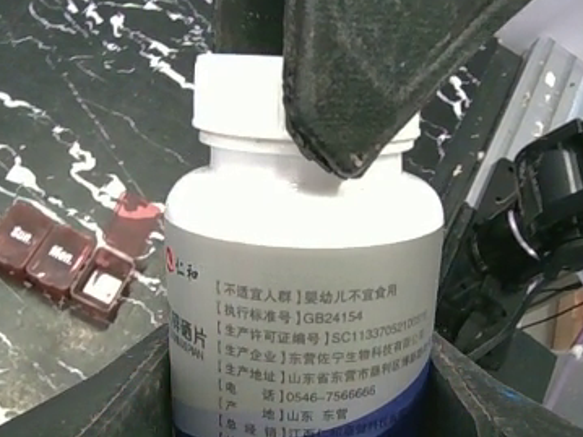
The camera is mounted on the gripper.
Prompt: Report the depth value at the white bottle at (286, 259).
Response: 95mm.

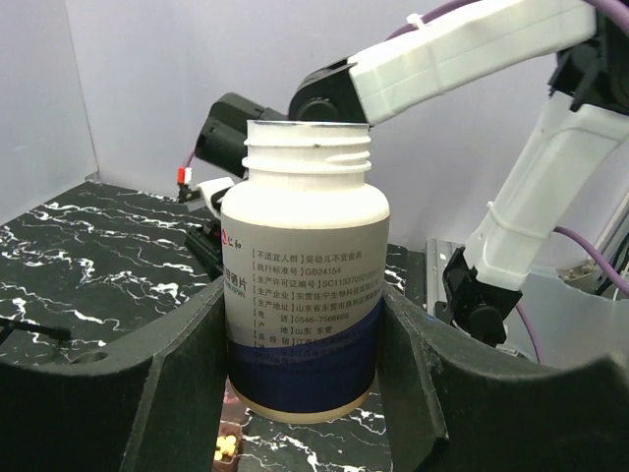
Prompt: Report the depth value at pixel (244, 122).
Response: 359mm.

